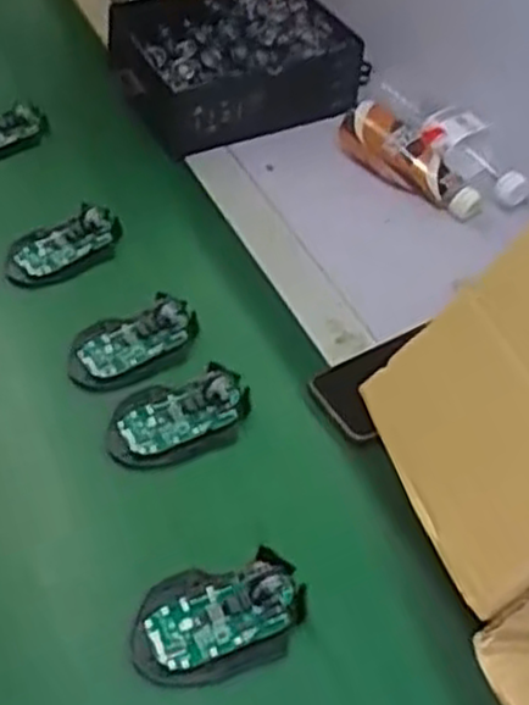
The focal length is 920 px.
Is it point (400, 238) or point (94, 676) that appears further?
point (400, 238)

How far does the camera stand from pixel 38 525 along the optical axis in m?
0.671

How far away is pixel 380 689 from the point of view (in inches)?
25.97

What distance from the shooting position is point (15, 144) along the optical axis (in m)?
0.965

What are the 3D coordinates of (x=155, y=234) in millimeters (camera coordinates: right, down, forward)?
(-104, -112, 864)

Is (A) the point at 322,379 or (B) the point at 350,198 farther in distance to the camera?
(B) the point at 350,198

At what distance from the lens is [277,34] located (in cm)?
97.6

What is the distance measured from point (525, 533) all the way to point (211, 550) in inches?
10.92

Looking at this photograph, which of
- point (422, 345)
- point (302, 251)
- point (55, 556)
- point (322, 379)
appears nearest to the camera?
point (422, 345)

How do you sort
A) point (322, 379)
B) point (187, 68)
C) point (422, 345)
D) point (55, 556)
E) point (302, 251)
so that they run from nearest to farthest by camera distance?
point (422, 345) → point (55, 556) → point (322, 379) → point (302, 251) → point (187, 68)

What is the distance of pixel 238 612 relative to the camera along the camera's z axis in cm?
61.3

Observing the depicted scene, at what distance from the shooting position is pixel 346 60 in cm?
96.7

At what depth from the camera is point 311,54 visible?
3.172ft

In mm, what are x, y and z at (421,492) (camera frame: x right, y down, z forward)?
(86, 76, 521)

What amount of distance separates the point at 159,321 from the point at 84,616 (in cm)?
24.1

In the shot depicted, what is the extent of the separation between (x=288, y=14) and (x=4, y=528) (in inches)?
25.02

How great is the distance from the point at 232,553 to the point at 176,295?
9.27 inches

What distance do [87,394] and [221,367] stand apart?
110mm

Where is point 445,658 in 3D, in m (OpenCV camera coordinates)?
(0.123, 0.207, 0.655)

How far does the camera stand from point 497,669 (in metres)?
0.468

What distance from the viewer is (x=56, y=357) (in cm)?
75.6

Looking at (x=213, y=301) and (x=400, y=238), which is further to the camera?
(x=400, y=238)

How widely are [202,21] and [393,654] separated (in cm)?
69.5
